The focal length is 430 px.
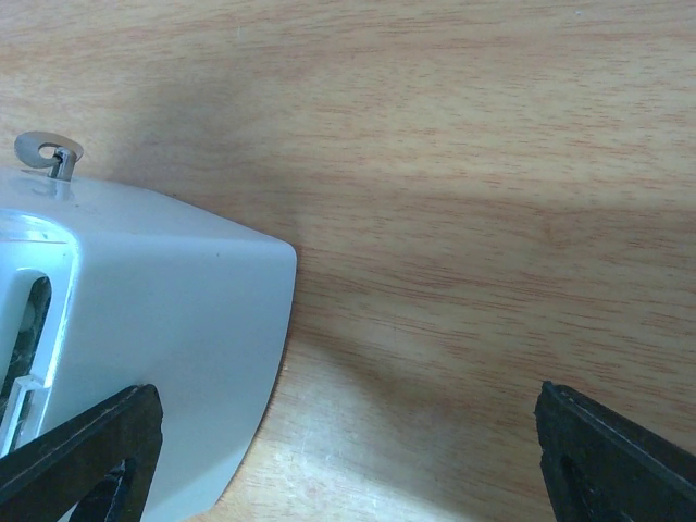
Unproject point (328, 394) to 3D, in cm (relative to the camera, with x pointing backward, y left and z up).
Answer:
(-12.7, 0.5, -4.0)

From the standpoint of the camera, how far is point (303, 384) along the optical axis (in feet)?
0.428

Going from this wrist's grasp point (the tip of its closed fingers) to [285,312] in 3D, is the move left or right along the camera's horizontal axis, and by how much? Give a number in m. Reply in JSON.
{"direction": "left", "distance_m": 0.019}

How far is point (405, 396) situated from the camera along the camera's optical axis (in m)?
0.117

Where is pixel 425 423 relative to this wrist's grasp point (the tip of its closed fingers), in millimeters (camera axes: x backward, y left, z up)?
(-19, -21, -10)

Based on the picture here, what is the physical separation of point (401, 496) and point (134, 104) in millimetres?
173

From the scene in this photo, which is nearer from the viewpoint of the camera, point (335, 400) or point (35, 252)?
point (35, 252)

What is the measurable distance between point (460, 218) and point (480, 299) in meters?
0.022

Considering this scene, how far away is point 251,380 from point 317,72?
0.099m

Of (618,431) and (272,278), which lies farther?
(272,278)

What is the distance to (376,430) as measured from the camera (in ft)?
0.392

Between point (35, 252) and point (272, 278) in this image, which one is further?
point (272, 278)

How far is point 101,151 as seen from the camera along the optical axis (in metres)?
0.180

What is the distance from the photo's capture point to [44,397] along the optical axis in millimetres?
78

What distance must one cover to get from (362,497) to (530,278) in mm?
76

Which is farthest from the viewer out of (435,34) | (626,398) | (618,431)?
(435,34)

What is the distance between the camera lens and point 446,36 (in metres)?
0.120

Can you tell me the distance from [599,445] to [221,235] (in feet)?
0.318

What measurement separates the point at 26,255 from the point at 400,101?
0.100 metres

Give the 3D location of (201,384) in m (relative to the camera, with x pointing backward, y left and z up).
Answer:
(-0.111, 0.037, -0.033)

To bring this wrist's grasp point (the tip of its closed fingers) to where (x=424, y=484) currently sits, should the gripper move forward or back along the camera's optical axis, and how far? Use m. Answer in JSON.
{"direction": "forward", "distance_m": 0.017}

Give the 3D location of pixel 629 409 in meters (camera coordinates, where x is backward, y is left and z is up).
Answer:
(-0.095, -0.064, -0.034)

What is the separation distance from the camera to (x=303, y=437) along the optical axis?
0.423ft

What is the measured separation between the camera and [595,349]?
99 mm

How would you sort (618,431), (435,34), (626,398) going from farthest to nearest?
1. (435,34)
2. (626,398)
3. (618,431)

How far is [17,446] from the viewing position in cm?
7.7

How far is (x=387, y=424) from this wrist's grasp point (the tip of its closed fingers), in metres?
0.028
